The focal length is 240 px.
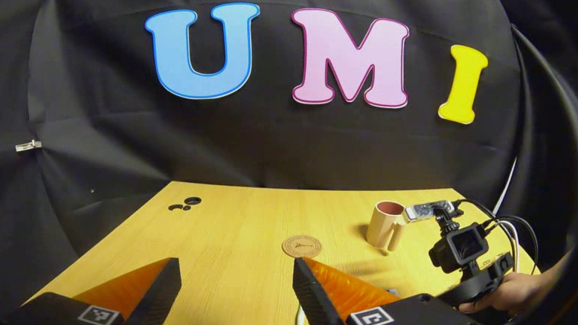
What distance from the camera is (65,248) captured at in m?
0.48

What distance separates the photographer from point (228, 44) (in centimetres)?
55.0

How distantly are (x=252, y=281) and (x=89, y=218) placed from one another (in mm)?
613

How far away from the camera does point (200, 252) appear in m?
0.45

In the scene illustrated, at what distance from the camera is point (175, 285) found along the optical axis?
0.389 feet

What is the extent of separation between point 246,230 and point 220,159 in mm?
280

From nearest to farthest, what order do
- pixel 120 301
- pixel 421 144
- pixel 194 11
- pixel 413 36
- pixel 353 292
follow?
1. pixel 120 301
2. pixel 353 292
3. pixel 194 11
4. pixel 413 36
5. pixel 421 144

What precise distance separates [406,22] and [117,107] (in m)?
0.95

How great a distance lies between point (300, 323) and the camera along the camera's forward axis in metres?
0.30

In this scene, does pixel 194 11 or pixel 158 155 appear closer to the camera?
pixel 194 11

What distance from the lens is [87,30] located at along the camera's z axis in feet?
1.41

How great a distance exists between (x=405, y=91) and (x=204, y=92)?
1.990 ft

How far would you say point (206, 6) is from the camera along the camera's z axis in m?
0.50

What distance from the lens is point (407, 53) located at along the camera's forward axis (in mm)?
602

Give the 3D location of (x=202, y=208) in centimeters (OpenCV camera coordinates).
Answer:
(-24.2, 15.3, 63.7)

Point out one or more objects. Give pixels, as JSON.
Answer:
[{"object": "toothpaste", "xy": [390, 291]}]

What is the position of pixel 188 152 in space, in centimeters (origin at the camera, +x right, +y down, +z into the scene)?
(-30.9, -3.6, 68.9)

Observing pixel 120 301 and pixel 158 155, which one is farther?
pixel 158 155
